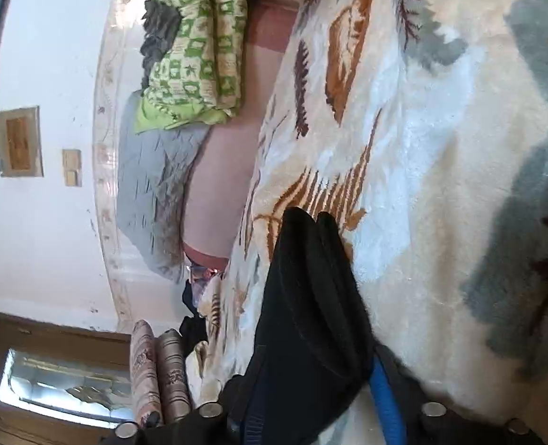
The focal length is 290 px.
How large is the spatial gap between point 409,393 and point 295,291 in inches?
2.97

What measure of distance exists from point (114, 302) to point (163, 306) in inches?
12.22

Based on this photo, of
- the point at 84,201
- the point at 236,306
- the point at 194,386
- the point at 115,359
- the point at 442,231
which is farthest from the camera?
the point at 115,359

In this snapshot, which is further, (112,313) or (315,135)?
(112,313)

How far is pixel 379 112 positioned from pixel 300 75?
0.860 ft

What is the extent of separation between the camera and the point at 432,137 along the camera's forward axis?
0.321ft

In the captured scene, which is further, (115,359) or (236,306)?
(115,359)

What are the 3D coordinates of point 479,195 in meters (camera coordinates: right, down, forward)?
(0.061, -0.011, 0.073)

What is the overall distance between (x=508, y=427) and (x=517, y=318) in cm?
3.1

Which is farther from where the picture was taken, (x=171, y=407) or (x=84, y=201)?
(x=84, y=201)

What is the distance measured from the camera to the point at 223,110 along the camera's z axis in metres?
0.607

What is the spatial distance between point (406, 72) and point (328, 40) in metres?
0.211

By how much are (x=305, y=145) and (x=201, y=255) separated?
70.9cm

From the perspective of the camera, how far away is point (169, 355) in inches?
38.03

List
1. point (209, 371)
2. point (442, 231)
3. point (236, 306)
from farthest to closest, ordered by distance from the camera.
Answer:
1. point (209, 371)
2. point (236, 306)
3. point (442, 231)

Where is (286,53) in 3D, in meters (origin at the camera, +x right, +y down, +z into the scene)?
(0.011, -0.339, 0.510)

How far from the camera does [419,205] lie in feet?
0.329

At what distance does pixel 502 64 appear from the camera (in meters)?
0.064

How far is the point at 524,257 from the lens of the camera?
0.054 meters

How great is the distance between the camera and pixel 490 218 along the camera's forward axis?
0.068 meters

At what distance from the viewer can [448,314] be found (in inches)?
3.01

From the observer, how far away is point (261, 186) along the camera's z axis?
0.997 feet

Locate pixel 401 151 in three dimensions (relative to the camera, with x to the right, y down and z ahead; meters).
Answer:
(0.055, -0.033, 0.119)
